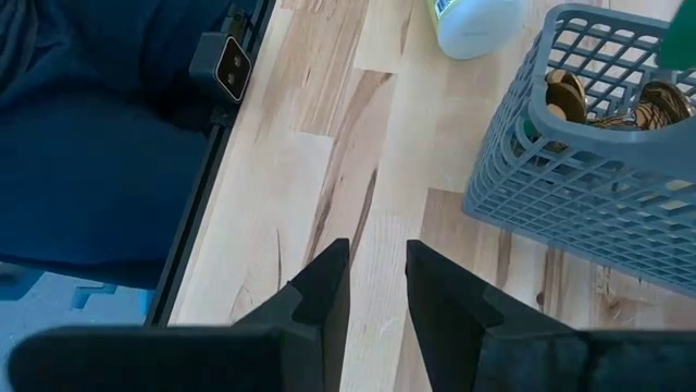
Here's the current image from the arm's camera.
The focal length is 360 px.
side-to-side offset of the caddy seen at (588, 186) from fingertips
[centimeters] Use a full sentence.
For the fingers to line up with the caddy seen at (588, 186), the hand should shift 9.6 cm right.

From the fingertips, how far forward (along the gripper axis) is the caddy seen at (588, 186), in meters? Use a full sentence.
In the pointing direction, the distance still to close between the jaws and the caddy seen at (588, 186) is 0.051 m.

